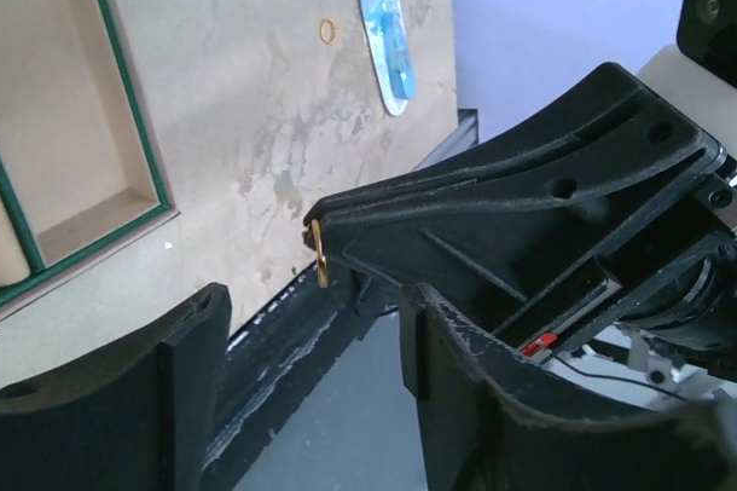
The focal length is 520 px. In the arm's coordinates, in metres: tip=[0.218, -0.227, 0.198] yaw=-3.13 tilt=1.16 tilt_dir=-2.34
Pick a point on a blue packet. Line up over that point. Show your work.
Blue packet: pixel (387, 13)
Where the gripper would land: (53, 241)
Offset right in the image ≈ 0.374 m
Offset up in the image ≈ 0.174 m
Image right, in the arm's axes = (cos(yaw), sin(yaw)) = (cos(-3.13), sin(-3.13)) = (-1.000, -0.012)
Image up, in the arm's axes = (-sin(yaw), cos(yaw)) = (0.012, -1.000)
Move = offset right × image right + offset up × image up = 0.374 × (-1.000, -0.012) + 0.174 × (0.012, -1.000) = (-0.372, -0.178) m
Target = tip + move = (0.218, -0.227) + (-0.372, -0.178) = (-0.154, -0.405) m
Length of the move = √((-0.372)² + (-0.178)²) = 0.412 m
Lined up before moving (within 0.02 m)? 0.412 ≥ 0.02, so no
